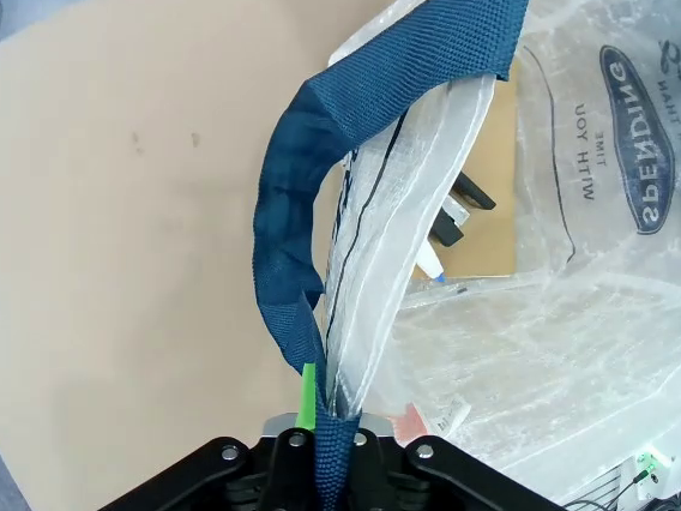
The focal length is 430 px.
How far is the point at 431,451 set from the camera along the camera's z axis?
0.322ft

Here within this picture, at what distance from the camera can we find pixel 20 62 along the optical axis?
0.346m

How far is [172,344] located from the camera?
39.6cm

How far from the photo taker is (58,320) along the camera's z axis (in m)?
0.378

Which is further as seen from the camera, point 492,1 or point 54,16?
point 54,16

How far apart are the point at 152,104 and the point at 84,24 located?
0.437 ft

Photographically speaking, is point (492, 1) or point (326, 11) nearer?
point (492, 1)

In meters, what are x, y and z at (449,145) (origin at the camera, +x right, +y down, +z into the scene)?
(0.028, -0.029, 0.107)

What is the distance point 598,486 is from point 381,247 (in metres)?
0.852

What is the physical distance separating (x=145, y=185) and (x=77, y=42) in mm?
180

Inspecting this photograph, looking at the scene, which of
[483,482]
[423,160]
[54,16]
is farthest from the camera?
[54,16]

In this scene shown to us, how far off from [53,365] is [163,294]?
0.157 m

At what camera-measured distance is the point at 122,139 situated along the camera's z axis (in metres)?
0.372

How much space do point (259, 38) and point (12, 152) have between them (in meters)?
0.285

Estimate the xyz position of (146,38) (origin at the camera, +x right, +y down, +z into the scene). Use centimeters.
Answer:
(-19.1, -21.6, 36.3)

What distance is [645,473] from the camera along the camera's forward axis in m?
0.618

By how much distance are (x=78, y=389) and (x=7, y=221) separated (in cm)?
19.4

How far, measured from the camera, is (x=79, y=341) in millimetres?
383

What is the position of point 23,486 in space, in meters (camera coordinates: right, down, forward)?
(-0.399, 0.281, 0.380)

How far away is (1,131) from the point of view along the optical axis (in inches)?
13.82

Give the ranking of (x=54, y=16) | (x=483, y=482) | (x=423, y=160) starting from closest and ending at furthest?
(x=483, y=482)
(x=423, y=160)
(x=54, y=16)

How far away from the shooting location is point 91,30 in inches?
13.94

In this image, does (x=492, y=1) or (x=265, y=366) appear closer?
(x=492, y=1)
